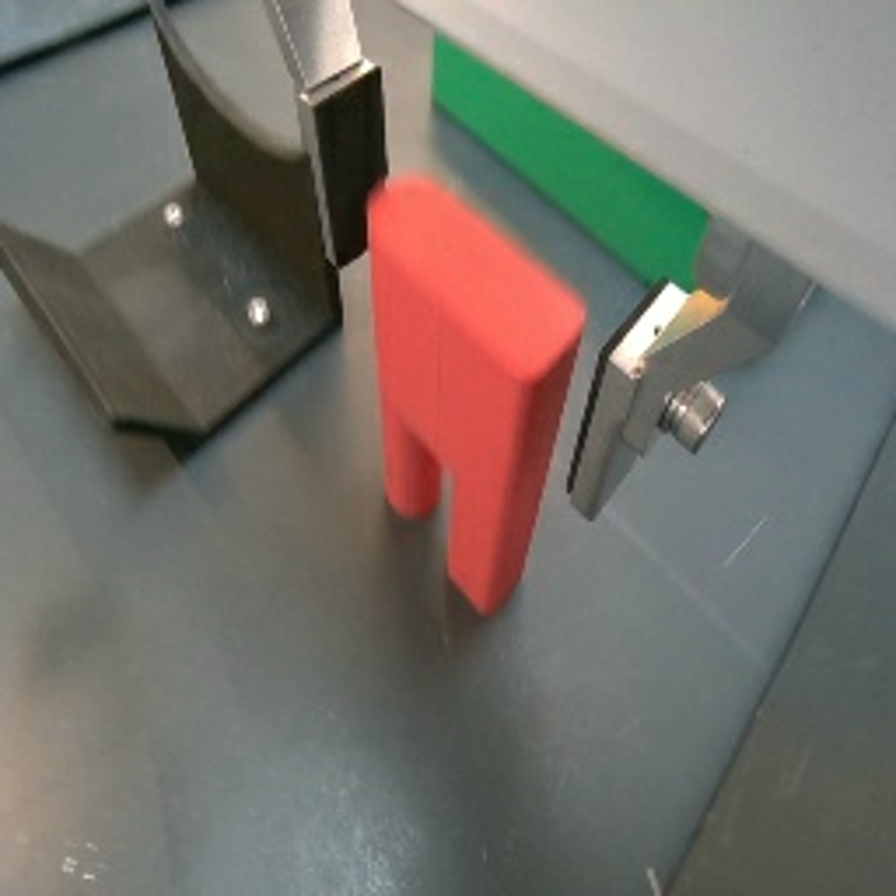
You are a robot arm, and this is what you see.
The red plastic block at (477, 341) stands ten centimetres high.
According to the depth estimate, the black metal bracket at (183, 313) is twenty-six centimetres from the camera.
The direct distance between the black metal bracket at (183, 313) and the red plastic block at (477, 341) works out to eighteen centimetres.
